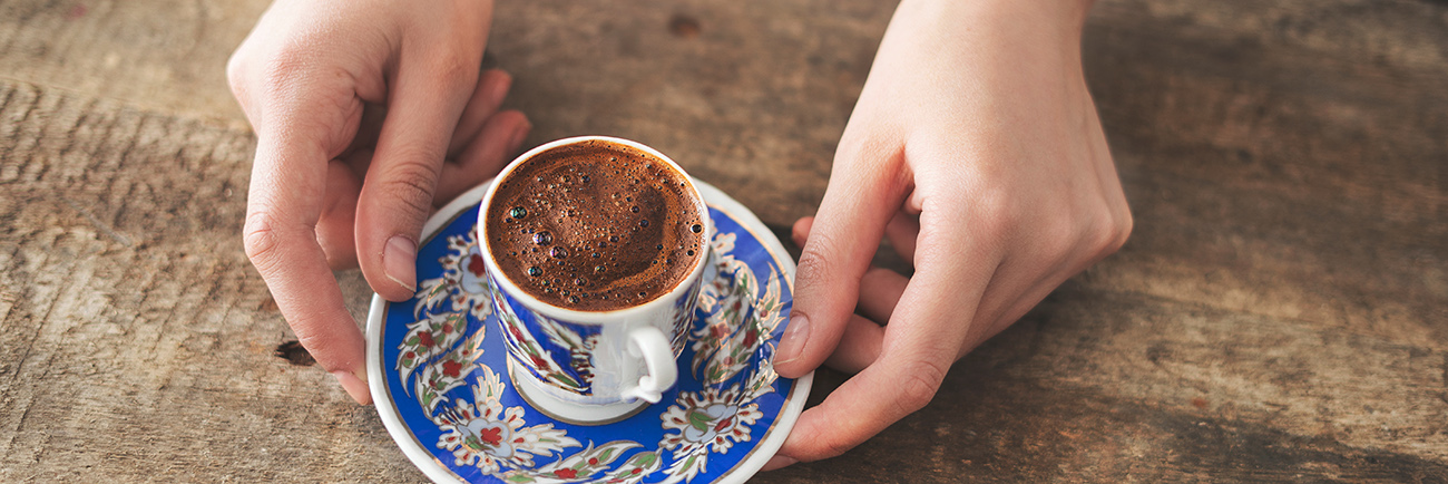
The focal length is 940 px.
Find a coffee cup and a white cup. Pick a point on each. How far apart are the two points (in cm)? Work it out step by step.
Coffee cup: at (594, 272), depth: about 23.2 cm
White cup: at (592, 339), depth: about 22.7 cm
Gap across the image: about 1.6 cm
Depth gap = 23.2 - 22.7 = 0.5 cm
Total distance = sqrt(gap across the image^2 + depth gap^2) = sqrt(1.6^2 + 0.5^2) = 1.7 cm
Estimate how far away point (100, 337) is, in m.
0.273
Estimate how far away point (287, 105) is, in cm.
25.4
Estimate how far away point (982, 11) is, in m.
0.283
